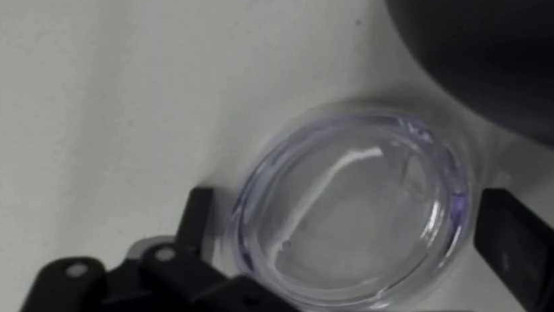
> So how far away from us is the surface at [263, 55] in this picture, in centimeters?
The surface at [263, 55] sits about 14.0 cm away.
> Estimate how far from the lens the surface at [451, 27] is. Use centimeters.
Its depth is about 9.0 cm.
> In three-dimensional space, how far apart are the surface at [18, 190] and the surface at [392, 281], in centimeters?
Close to 13.0 cm.
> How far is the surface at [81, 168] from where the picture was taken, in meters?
Somewhere near 0.144 m.
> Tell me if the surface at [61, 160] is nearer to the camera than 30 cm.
Yes.
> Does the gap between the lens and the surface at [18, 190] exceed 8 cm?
Yes.
